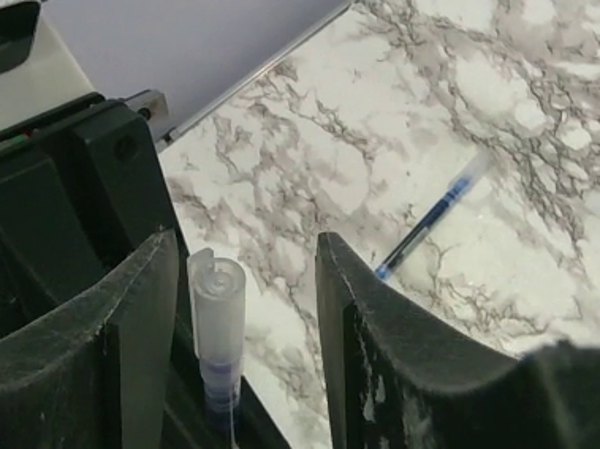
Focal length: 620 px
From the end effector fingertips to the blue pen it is 16.7 inches.
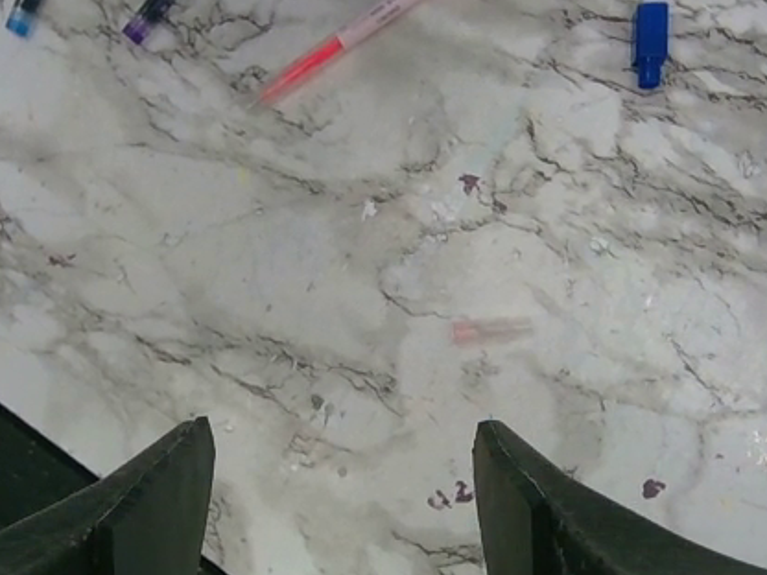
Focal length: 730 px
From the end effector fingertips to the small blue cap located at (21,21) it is 12.5 inches.
